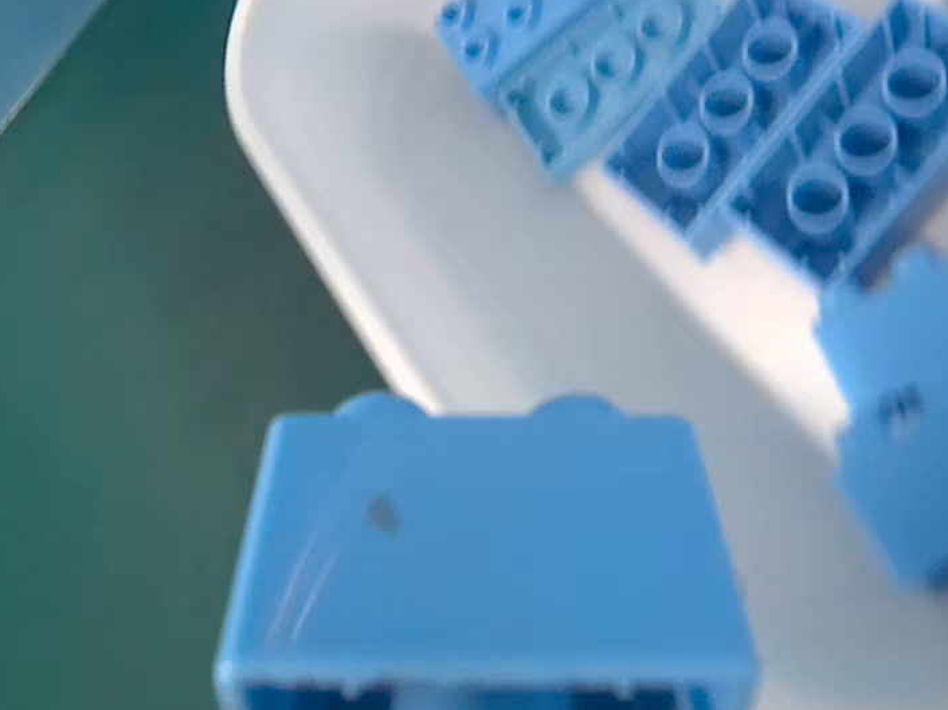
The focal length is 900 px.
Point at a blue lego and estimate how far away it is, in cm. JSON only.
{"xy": [917, 98], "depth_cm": 21.0}
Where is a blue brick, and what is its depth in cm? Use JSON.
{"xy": [747, 75], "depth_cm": 23.0}
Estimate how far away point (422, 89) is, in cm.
27.0
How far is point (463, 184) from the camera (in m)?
0.263
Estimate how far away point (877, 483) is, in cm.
14.8
